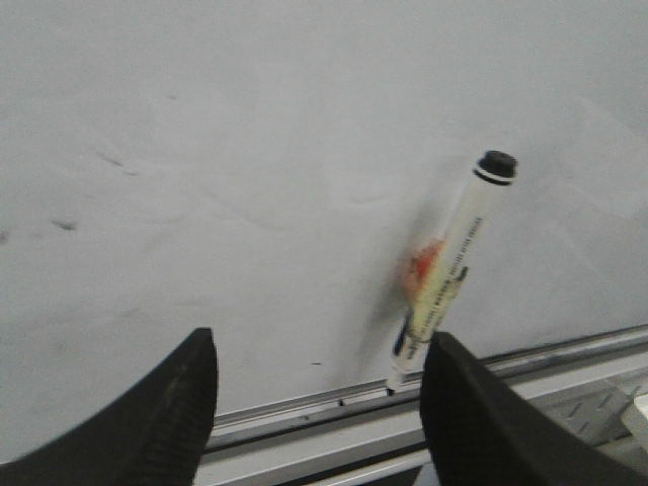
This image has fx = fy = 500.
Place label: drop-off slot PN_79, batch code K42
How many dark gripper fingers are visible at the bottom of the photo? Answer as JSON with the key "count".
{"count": 2}
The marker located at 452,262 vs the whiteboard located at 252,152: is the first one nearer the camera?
Nope
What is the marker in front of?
The marker is in front of the whiteboard.
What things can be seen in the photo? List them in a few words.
Whiteboard, marker, metal rail, two dark gripper fingers
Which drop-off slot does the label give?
The label gives drop-off slot PN_79.
